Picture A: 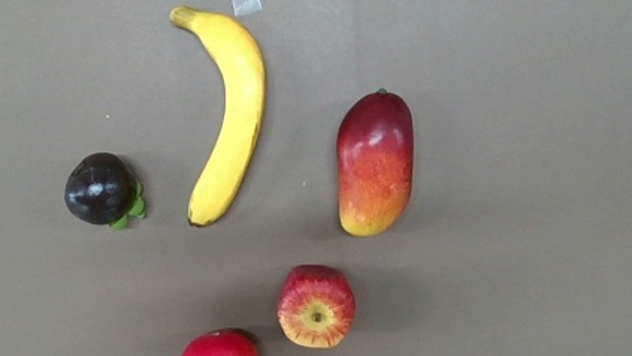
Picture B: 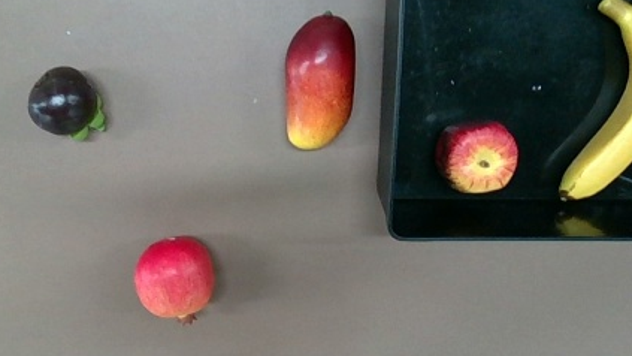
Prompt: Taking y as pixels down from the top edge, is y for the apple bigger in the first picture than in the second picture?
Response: yes

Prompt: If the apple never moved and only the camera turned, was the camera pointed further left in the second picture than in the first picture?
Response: yes

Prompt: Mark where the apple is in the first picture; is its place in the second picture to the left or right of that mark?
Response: right

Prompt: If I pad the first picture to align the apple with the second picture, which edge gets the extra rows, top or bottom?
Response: bottom

